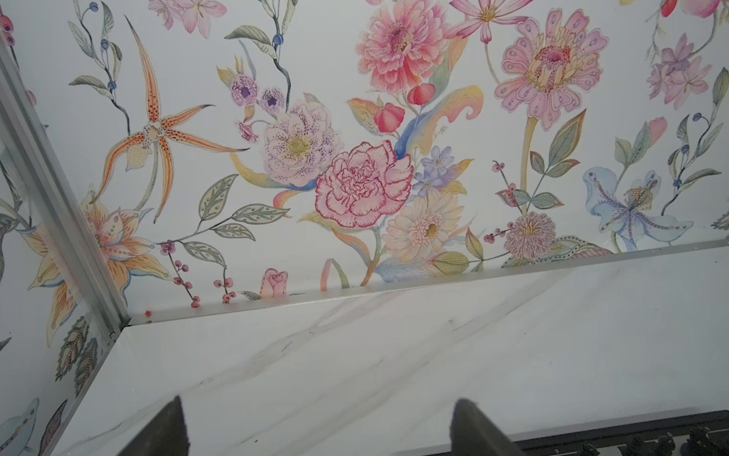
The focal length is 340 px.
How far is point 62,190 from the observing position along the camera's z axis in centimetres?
42.7

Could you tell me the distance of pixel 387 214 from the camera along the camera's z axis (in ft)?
1.86

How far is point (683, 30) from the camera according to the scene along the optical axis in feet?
1.74

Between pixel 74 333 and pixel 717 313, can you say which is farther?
pixel 717 313

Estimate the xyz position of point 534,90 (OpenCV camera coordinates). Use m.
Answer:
(0.242, -0.188, 0.530)

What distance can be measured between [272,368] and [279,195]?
23.6cm

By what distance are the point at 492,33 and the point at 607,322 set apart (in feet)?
1.29

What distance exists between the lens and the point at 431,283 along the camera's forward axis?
592 mm

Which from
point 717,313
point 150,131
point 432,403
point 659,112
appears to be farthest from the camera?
point 659,112

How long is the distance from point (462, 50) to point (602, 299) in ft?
1.27

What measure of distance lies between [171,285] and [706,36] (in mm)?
868

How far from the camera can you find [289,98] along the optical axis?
0.46 meters

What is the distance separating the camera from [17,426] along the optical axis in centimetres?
35.6

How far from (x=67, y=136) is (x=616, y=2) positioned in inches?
29.86

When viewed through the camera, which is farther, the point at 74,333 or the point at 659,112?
the point at 659,112

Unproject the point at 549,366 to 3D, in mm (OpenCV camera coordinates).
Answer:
(218, 156, 444)

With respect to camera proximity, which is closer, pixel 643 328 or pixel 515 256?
pixel 643 328

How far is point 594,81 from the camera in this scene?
1.770 ft

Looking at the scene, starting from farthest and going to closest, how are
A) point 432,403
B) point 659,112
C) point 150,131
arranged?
point 659,112 → point 150,131 → point 432,403

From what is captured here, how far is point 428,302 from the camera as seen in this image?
0.54 metres

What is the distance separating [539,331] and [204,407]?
1.464 ft

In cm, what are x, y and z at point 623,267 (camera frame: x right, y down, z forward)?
(40.7, 5.8, 60.3)

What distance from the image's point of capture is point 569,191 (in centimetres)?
61.7
